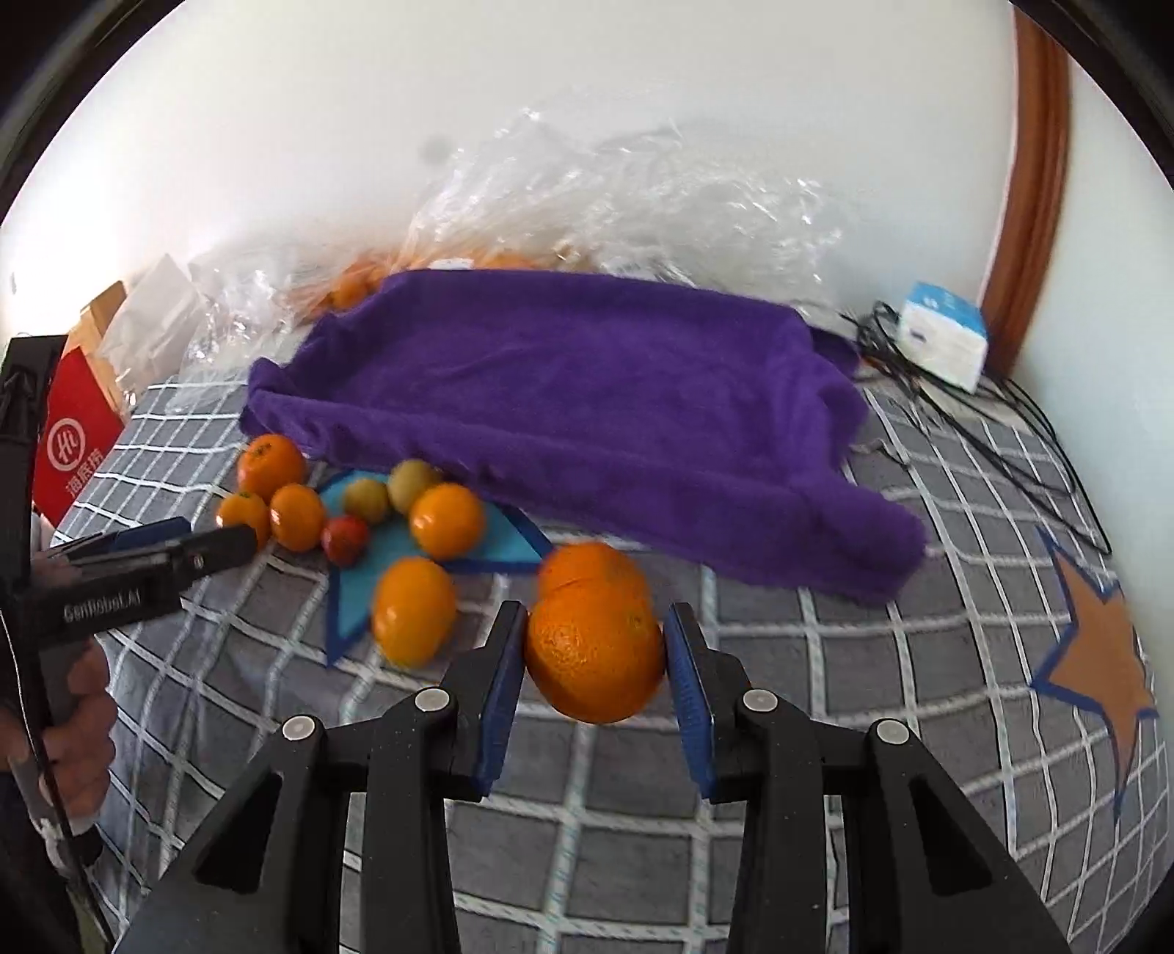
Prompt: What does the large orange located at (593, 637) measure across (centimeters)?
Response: 3.2

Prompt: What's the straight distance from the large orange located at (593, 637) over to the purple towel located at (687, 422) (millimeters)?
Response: 176

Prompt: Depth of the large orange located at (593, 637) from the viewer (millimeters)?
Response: 95

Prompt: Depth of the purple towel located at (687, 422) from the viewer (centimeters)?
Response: 24.6

